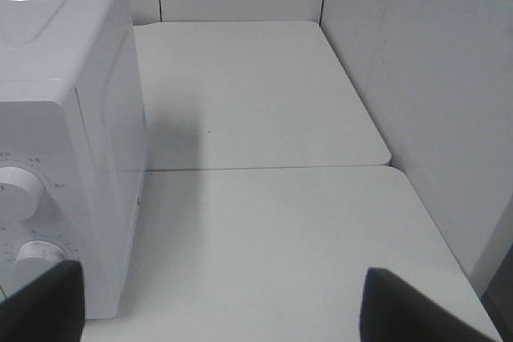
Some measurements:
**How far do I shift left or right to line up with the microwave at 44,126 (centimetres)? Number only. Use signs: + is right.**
-11.5

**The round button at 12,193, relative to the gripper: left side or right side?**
left

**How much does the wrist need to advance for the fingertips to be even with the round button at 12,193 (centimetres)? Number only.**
18.1

